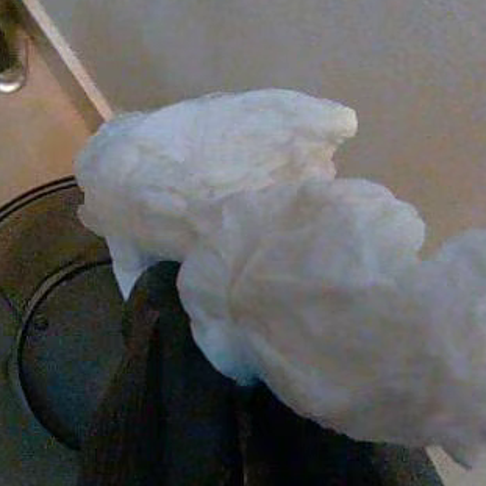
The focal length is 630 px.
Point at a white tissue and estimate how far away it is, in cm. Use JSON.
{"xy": [152, 167], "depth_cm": 8.3}
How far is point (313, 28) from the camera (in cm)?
26.5
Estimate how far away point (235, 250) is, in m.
0.068
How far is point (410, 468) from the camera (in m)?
0.062
